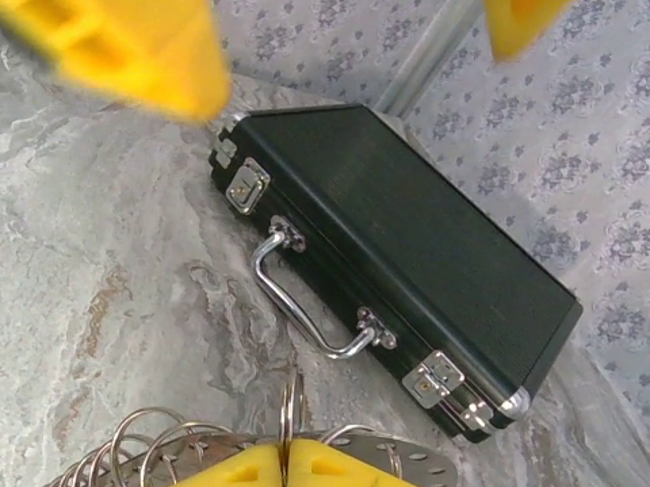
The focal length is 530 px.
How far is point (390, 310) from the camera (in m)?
0.361
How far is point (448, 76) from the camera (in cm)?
74.4
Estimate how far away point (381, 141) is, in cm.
50.0
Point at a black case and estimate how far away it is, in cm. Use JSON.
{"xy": [470, 322], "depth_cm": 35.8}
